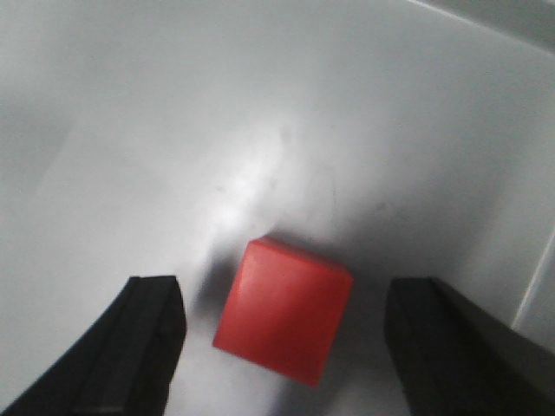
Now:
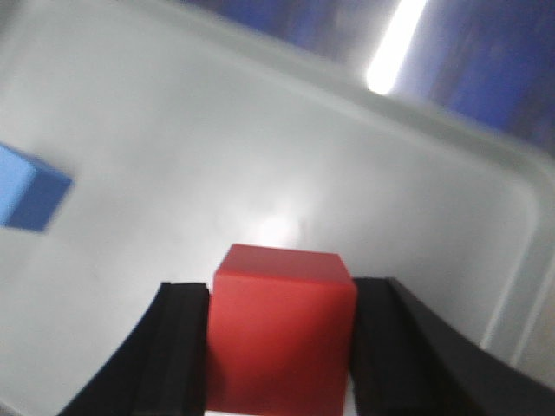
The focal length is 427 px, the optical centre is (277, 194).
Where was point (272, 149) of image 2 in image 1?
[254, 40]
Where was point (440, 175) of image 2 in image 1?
[482, 67]
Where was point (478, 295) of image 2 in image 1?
[530, 226]
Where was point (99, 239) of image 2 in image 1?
[32, 169]
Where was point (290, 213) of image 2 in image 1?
[279, 127]
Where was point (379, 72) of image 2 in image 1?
out of view
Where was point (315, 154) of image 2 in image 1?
[311, 45]
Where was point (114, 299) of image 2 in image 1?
[55, 244]
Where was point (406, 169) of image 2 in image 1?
[436, 60]
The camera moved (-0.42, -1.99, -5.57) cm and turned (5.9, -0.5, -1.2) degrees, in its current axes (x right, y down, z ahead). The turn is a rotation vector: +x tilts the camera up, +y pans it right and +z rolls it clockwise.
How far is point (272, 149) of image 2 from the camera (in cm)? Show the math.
In image 1: (254, 40)
Lens distortion: small
Corrected for the turn = (254, 40) rotated by (-5.9, 0.5, 1.2) degrees = (261, 88)
Parallax in y = 88 − 149 = -61 px
Pixels from centre = 88 − 194 = -106 px
Depth = (focal length × move down − pixels from centre × move ahead) ÷ parallax = (427 × (-1.99) − (-106) × (-5.57)) ÷ (-61) = (-849.73 − 590.42) ÷ (-61) = -1440.15 ÷ (-61) = 23.6 cm
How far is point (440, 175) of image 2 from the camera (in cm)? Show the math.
In image 1: (482, 67)
Lens distortion: small
Corrected for the turn = (482, 67) rotated by (-5.9, 0.5, 1.2) degrees = (484, 117)
Parallax in y = 117 − 175 = -58 px
Pixels from centre = 117 − 194 = -77 px
Depth = (focal length × move down − pixels from centre × move ahead) ÷ parallax = (427 × (-1.99) − (-77) × (-5.57)) ÷ (-58) = (-849.73 − 428.89) ÷ (-58) = -1278.62 ÷ (-58) = 22.0 cm
